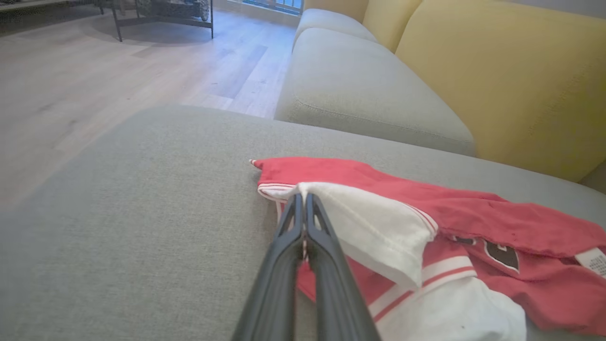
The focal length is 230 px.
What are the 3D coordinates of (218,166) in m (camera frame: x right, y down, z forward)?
(-0.102, -0.018, 0.276)

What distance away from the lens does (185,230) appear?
0.676ft

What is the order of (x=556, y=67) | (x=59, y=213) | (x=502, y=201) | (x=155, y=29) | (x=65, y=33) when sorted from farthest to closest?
(x=155, y=29) > (x=65, y=33) > (x=556, y=67) > (x=502, y=201) > (x=59, y=213)

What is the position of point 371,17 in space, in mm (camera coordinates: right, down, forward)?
(606, -1455, 2016)

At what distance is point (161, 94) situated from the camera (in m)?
1.11

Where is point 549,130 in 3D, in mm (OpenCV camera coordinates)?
(596, -123, 529)

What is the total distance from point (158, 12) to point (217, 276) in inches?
112.76

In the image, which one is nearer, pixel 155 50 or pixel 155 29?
pixel 155 50

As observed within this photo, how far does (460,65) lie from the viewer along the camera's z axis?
31.86 inches

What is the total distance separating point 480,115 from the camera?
677 millimetres

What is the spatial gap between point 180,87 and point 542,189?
1.43m

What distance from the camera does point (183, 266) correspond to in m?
0.18

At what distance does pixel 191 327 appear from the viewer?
6.11 inches

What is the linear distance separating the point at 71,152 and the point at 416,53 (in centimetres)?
148.6

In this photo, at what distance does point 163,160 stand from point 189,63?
1.50 metres

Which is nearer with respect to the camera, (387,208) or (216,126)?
(387,208)

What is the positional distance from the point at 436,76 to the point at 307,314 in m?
1.08

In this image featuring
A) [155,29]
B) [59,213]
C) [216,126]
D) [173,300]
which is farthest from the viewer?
[155,29]

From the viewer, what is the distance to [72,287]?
0.521ft

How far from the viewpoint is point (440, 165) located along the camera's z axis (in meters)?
0.38

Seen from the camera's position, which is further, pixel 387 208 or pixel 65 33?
pixel 65 33

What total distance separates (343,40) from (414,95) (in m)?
0.62

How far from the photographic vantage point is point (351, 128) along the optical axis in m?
0.57
